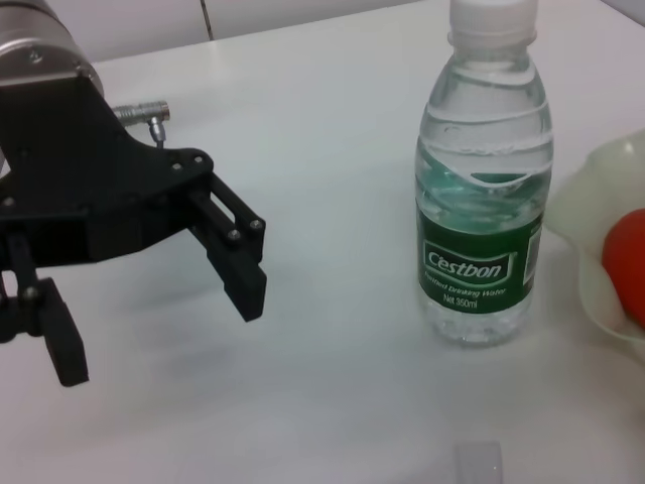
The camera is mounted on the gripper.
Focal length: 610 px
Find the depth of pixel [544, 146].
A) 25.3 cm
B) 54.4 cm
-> A)
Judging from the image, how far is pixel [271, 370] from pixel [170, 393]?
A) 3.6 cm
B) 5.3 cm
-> B)
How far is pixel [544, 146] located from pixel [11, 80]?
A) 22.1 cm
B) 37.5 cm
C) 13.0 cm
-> A)
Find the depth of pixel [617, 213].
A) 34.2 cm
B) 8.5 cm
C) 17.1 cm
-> A)
